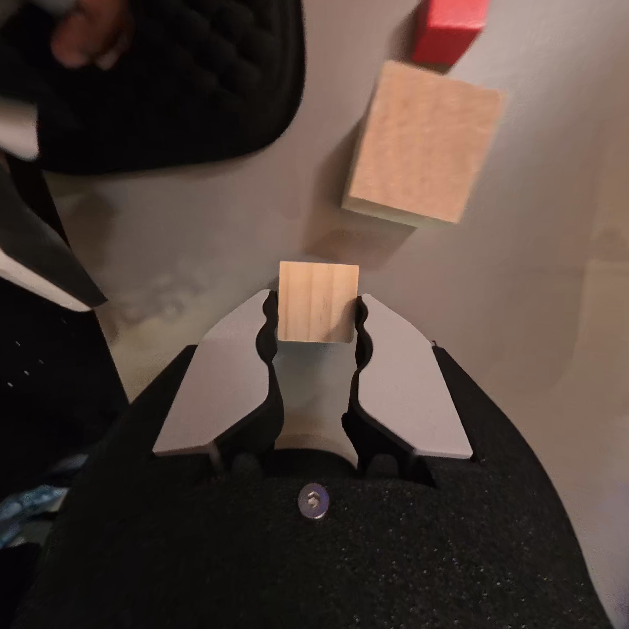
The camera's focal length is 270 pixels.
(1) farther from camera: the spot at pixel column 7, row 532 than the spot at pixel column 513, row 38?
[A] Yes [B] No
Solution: A
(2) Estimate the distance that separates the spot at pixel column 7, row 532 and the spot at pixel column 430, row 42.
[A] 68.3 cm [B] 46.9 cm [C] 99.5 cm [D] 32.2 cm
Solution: A
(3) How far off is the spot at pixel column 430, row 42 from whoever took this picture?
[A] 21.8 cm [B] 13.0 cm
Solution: B
